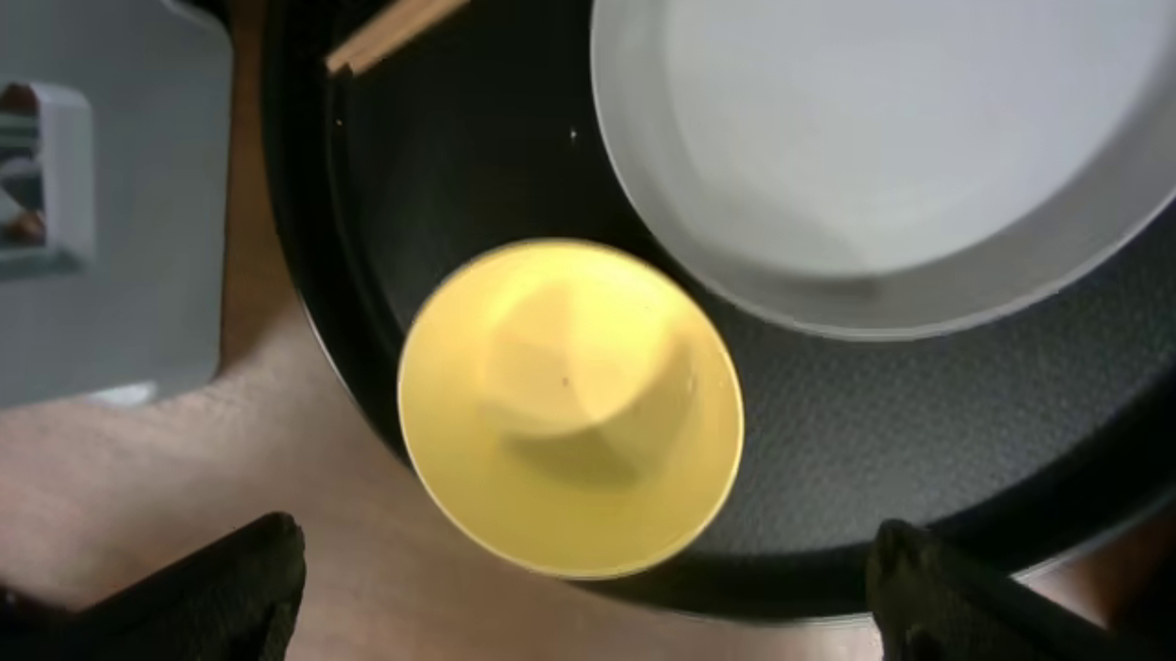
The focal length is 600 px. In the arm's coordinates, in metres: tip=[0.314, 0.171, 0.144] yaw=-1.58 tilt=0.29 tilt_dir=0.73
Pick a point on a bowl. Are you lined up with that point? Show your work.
Bowl: at (568, 408)
Where the gripper would land: (657, 338)
Offset right in the picture ≈ -0.037 m
Offset up in the picture ≈ -0.032 m
Picture right, in the arm's axes = (cos(yaw), sin(yaw)) = (cos(-1.58), sin(-1.58)) = (-0.009, -1.000)
Picture up, in the arm's axes = (-sin(yaw), cos(yaw)) = (1.000, -0.009)
Move = offset right × picture right + offset up × picture up = -0.037 × (-0.009, -1.000) + (-0.032) × (1.000, -0.009) = (-0.032, 0.037) m
New position = tip + move = (0.314, 0.171) + (-0.032, 0.037) = (0.282, 0.208) m
Length of the move = √((-0.032)² + 0.037²) = 0.049 m
Lined up (within 0.02 m)? 0.049 ≥ 0.02, so no
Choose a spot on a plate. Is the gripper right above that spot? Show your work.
Plate: at (884, 147)
Where the gripper would land: (657, 338)
Offset right in the picture ≈ 0.076 m
Offset up in the picture ≈ 0.073 m
Picture right, in the arm's axes = (cos(yaw), sin(yaw)) = (cos(-1.58), sin(-1.58)) = (-0.009, -1.000)
Picture up, in the arm's axes = (-sin(yaw), cos(yaw)) = (1.000, -0.009)
Move = offset right × picture right + offset up × picture up = 0.076 × (-0.009, -1.000) + 0.073 × (1.000, -0.009) = (0.072, -0.077) m
New position = tip + move = (0.314, 0.171) + (0.072, -0.077) = (0.386, 0.094) m
Length of the move = √(0.072² + (-0.077)²) = 0.105 m
Lined up (within 0.02 m)? 0.105 ≥ 0.02, so no
